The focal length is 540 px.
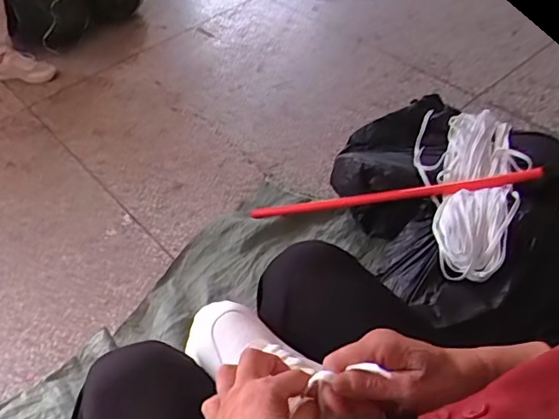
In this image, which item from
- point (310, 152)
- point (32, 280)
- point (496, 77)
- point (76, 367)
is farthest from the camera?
point (496, 77)

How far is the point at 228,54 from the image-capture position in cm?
181.7

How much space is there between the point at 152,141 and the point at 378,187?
730mm

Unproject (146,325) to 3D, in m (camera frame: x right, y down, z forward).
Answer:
(-0.282, 0.246, 1.135)

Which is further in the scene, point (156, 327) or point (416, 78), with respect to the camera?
point (416, 78)

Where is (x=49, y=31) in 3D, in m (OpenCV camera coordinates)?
(-0.800, -0.619, 1.860)

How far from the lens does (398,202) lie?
3.612 ft

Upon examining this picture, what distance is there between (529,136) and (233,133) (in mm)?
770

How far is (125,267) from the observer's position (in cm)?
123.8

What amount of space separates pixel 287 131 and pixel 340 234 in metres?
0.391

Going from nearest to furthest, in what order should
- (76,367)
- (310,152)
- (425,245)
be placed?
1. (425,245)
2. (76,367)
3. (310,152)

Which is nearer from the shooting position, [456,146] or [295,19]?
[456,146]

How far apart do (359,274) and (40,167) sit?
119.7 centimetres

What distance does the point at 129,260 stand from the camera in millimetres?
1254

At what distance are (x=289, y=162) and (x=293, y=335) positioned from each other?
81.7cm

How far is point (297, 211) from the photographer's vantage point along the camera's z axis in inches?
48.09

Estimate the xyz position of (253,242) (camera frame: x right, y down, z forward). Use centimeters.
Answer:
(-6.0, 7.6, 122.0)

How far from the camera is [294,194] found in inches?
51.99

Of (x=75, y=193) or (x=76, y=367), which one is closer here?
(x=76, y=367)

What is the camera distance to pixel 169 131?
1556 millimetres

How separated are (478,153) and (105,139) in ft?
3.503

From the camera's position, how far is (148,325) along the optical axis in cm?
113.1

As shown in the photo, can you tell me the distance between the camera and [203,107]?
160.9 cm
